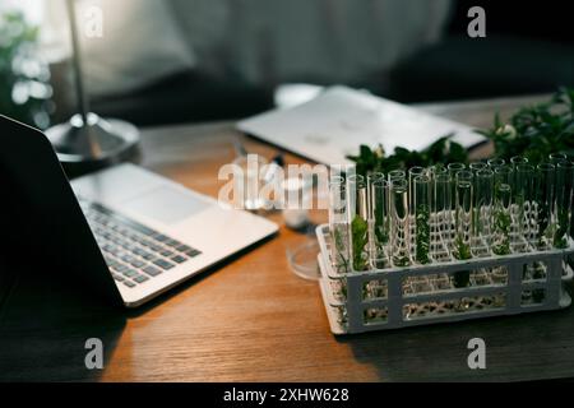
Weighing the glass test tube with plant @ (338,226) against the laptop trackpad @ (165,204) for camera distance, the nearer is the glass test tube with plant.
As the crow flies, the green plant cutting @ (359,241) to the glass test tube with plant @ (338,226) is 5 cm.
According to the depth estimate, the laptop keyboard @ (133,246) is 142 cm from the camera.
